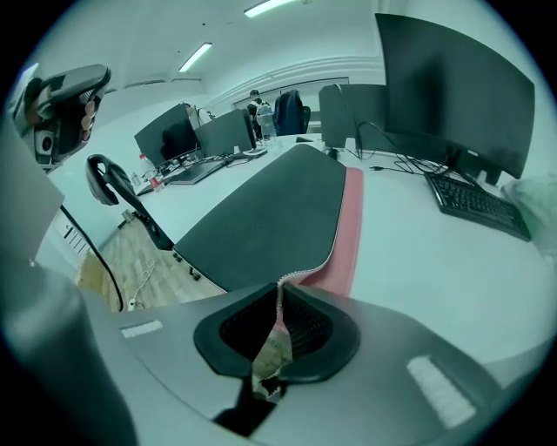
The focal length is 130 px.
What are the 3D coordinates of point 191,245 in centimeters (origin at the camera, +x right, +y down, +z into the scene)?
(-10.3, 2.9, 13.6)

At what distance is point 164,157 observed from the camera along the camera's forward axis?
0.796 m

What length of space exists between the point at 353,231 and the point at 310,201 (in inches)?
3.20

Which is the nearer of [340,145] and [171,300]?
[340,145]

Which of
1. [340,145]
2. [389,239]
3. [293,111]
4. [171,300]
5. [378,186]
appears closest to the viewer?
[389,239]

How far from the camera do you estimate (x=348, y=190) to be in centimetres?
25.2

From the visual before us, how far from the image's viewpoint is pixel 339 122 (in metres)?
0.387

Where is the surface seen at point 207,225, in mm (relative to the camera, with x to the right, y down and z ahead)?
(-88, 6, 148)

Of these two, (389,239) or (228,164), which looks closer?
(389,239)

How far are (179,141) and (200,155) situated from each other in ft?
0.659

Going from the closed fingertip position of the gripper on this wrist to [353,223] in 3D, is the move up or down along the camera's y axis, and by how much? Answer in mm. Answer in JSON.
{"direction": "up", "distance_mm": 48}

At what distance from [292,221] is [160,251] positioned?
189.1 centimetres

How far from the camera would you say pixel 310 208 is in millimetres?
190

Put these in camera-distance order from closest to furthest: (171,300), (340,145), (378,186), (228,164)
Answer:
(378,186) → (340,145) → (228,164) → (171,300)

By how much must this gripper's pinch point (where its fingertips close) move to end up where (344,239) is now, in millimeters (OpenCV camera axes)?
(101, -26, 70)

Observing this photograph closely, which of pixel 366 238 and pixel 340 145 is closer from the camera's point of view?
pixel 366 238

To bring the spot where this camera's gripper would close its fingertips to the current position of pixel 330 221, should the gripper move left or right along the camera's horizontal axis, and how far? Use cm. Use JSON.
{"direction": "right", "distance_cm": 8.3}

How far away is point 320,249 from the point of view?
0.159 metres

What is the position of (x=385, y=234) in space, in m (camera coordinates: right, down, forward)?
(0.163, 0.022, 0.167)

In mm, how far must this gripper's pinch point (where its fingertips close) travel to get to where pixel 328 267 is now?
84

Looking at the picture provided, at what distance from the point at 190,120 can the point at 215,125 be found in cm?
23.9

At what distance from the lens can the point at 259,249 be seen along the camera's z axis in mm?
145

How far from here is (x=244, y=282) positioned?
0.127 metres

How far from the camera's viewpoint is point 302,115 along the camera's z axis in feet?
3.620

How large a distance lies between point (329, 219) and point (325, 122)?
443mm

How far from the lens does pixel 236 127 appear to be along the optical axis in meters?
0.609

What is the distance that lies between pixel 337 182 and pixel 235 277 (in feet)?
0.815
